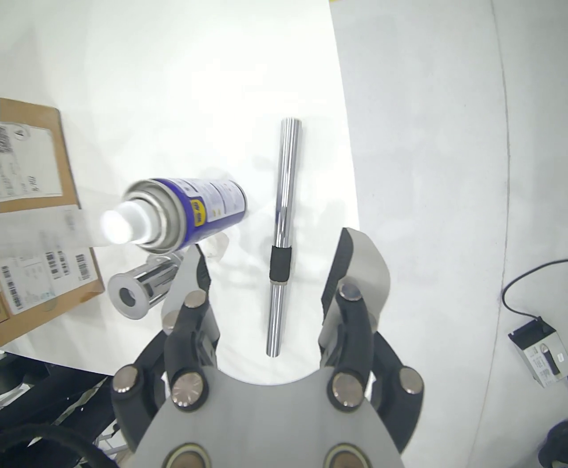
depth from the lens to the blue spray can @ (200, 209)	132 millimetres.
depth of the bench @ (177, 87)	188 millimetres.
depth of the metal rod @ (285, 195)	178 millimetres.
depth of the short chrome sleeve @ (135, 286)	185 millimetres.
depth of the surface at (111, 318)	305 millimetres.
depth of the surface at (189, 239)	129 millimetres.
